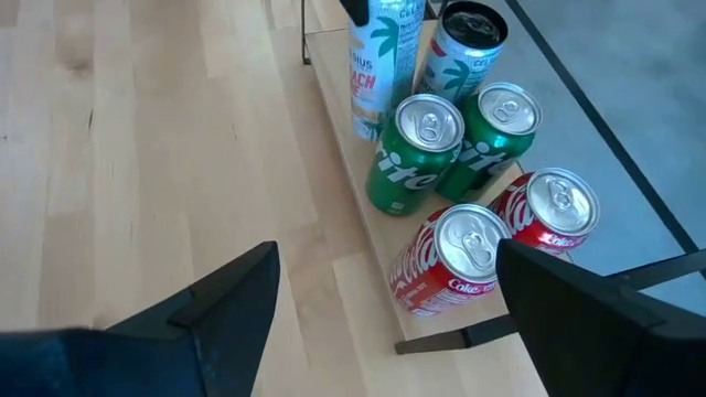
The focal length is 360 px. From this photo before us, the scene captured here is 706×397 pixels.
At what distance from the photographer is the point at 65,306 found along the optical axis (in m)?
0.34

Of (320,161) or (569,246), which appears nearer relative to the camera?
(569,246)

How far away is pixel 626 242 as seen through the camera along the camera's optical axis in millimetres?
1370

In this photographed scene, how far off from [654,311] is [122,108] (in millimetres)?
532

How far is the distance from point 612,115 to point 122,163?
1967mm

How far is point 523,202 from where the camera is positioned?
26.1 centimetres

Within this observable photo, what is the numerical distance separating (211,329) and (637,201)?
1834 millimetres

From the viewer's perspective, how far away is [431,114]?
0.28 m

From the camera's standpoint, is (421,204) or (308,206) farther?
(308,206)

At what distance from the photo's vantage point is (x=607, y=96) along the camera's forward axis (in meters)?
1.71

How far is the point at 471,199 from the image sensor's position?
37.2cm

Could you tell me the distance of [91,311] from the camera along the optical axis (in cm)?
34.5

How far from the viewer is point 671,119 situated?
66.29 inches

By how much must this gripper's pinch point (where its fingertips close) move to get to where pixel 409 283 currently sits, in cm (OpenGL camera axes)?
(3.5, -4.9, -17.2)

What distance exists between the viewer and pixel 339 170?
1.454 ft

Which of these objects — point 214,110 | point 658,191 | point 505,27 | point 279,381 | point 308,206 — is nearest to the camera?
point 505,27

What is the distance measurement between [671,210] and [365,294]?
1.68m

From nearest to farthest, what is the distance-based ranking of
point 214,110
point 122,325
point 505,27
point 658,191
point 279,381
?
1. point 122,325
2. point 505,27
3. point 279,381
4. point 214,110
5. point 658,191

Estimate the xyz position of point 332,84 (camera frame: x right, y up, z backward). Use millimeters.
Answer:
(-24, 142, -445)

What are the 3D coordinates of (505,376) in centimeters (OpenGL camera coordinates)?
(15.6, -18.0, -35.9)

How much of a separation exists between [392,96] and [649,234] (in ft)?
5.22

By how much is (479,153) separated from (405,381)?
22.8 cm

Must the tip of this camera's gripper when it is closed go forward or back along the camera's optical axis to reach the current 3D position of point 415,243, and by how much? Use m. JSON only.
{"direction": "forward", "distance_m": 0.151}

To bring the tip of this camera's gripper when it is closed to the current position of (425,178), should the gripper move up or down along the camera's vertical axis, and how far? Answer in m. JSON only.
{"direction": "up", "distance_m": 0.035}

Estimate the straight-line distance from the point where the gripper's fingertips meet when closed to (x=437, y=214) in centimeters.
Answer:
15.2

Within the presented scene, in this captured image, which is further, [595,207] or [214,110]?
[214,110]

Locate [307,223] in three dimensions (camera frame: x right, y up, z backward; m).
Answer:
(-0.051, -0.028, -0.409)
